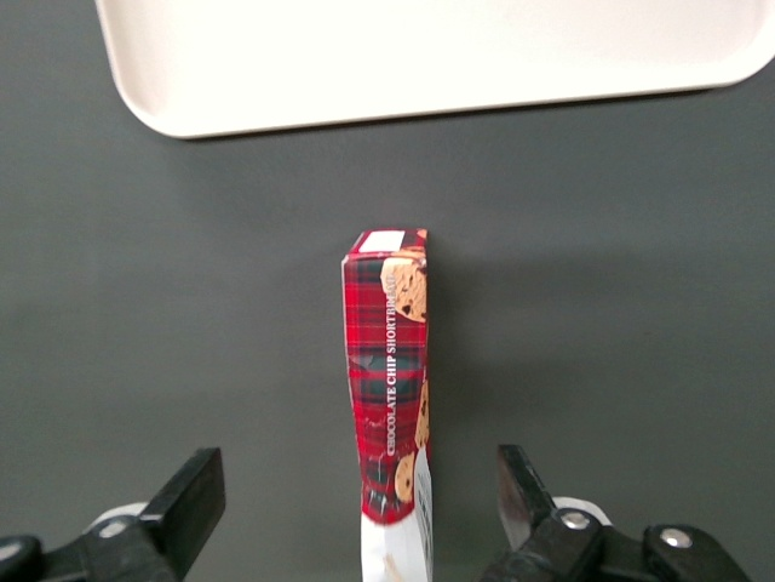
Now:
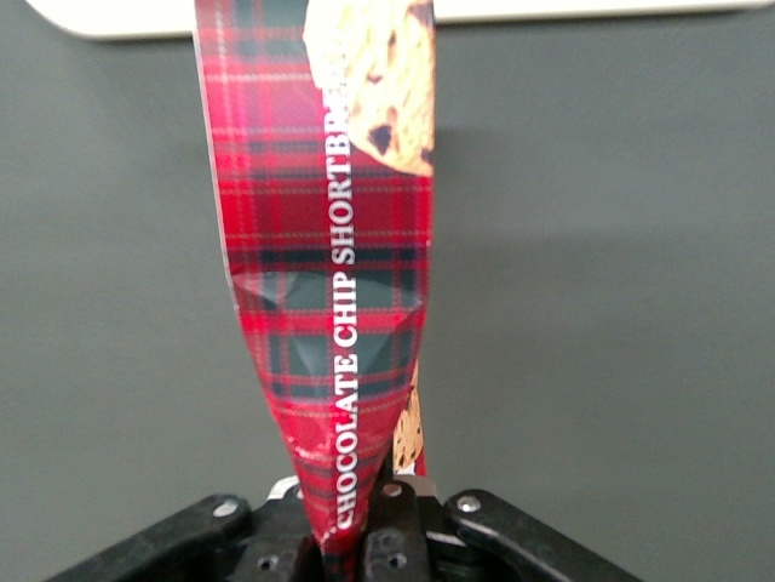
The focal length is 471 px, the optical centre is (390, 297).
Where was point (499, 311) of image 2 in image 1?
[496, 342]
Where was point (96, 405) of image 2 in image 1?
[205, 417]
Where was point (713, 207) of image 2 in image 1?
[651, 263]
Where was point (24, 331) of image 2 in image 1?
[159, 365]
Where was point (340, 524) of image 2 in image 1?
moved
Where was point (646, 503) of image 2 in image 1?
[621, 489]
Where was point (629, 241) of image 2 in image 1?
[589, 289]
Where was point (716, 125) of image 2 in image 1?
[646, 206]
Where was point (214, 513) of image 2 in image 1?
on the gripper
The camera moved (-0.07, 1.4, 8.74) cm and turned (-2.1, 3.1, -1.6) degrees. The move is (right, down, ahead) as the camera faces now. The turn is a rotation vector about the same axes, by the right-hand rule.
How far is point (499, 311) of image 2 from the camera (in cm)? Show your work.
Match in image 1: (496, 342)
Lens distortion: small
With the camera's turn undone = (496, 342) rotated by (2.1, -3.1, 1.6) degrees = (468, 327)
Parallax in x = 468 − 499 = -31 px
Pixels from centre = 468 − 390 = 78 px
Depth = (focal length × move right − pixels from centre × move ahead) / parallax = (471 × (-0.07) − 78 × 8.74) / (-31) = (-32.97 − 681.72) / (-31) = -714.69 / (-31) = 23.1 cm
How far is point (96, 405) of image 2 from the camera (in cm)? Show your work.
Match in image 1: (205, 417)
Lens distortion: small
With the camera's turn undone = (205, 417) rotated by (2.1, -3.1, 1.6) degrees = (174, 396)
Parallax in x = 174 − 96 = 78 px
Pixels from centre = 174 − 390 = -216 px
Depth = (focal length × move right − pixels from centre × move ahead) / parallax = (471 × (-0.07) − (-216) × 8.74) / 78 = (-32.97 − (-1887.84)) / 78 = 1854.87 / 78 = 23.8 cm
